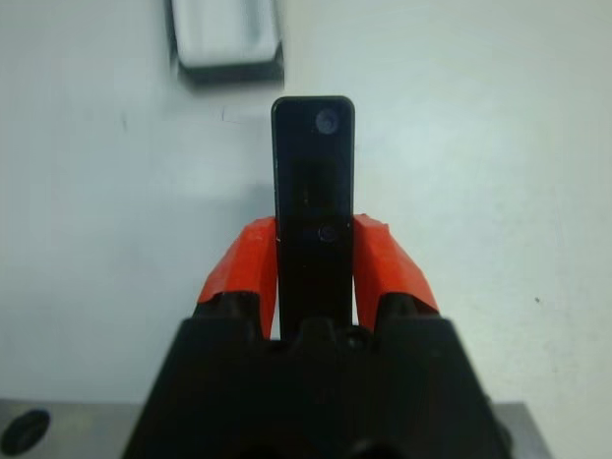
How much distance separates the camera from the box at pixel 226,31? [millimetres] About 133 millimeters.
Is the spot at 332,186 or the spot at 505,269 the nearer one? The spot at 332,186.
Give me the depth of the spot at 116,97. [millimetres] About 147 millimeters.
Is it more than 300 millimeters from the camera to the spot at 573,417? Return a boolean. False
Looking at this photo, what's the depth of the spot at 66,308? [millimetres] About 138 millimeters.
